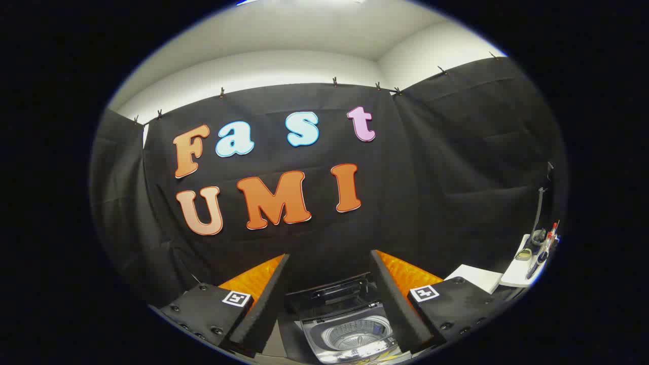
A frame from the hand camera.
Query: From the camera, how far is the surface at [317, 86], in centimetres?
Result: Approximately 100.6 cm.
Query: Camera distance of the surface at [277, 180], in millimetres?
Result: Approximately 924 mm.
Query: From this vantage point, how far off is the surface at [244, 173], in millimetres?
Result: Approximately 869 mm.
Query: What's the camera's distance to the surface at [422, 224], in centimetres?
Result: Approximately 111.7 cm.
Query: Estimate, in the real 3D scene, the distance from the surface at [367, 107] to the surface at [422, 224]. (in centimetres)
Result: Approximately 112.5 cm.
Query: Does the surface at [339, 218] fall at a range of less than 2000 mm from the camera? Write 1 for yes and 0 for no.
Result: 1
